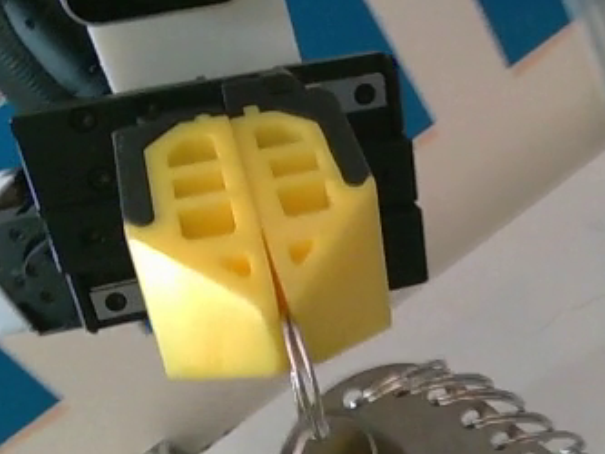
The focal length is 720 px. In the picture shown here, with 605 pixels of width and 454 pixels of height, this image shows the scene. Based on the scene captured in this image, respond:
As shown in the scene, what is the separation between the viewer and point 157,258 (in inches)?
5.24

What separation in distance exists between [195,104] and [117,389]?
0.713 metres

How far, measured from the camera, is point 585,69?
866mm

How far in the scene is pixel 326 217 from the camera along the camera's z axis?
13.6cm

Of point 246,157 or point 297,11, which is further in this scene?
point 297,11

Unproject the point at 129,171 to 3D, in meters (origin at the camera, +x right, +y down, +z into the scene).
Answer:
(-0.035, -0.011, 0.153)

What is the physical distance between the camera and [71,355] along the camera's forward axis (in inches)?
31.84

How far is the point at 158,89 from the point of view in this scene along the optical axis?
183 mm

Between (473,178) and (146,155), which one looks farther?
(473,178)

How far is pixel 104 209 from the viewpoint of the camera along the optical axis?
0.623 ft

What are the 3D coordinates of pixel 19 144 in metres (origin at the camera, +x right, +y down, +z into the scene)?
(-0.067, -0.019, 0.179)

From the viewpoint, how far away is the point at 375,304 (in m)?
0.139

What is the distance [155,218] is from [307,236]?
1.18 inches

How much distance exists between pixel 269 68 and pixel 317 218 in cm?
7.4

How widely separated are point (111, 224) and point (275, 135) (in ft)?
0.183

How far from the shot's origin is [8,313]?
1.027ft

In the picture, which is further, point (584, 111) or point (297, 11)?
point (584, 111)
